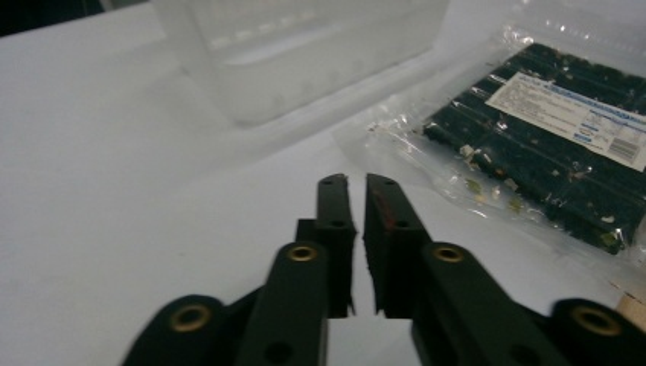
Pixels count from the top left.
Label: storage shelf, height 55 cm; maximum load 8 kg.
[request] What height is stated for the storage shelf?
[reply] 55 cm
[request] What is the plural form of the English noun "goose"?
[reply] Geese
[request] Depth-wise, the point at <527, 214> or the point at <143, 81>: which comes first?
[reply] The point at <527, 214>.
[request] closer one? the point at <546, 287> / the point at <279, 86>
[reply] The point at <546, 287>.
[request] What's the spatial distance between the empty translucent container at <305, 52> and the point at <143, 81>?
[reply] 6.0 inches.
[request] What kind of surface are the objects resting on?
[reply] A smooth white surface
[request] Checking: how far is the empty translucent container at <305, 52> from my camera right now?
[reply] 8.7 inches.
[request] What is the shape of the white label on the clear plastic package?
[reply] The label is a long rectangle.
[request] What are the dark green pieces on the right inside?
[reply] A clear plastic package
